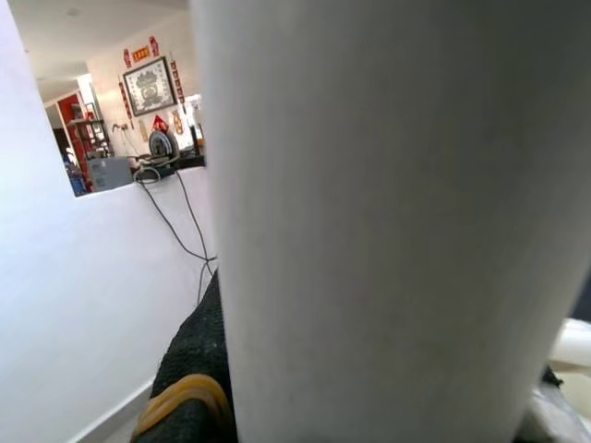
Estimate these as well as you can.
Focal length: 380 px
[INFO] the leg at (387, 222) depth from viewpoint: 0.052 meters.
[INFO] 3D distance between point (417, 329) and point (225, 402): 0.036 meters.
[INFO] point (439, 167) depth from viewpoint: 0.049 meters.
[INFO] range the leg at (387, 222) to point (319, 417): 0.036 meters.
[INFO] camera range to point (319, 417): 0.063 meters.
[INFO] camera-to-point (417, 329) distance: 0.056 meters.
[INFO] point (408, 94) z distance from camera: 0.048 meters.
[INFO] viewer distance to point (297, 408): 0.063 meters.
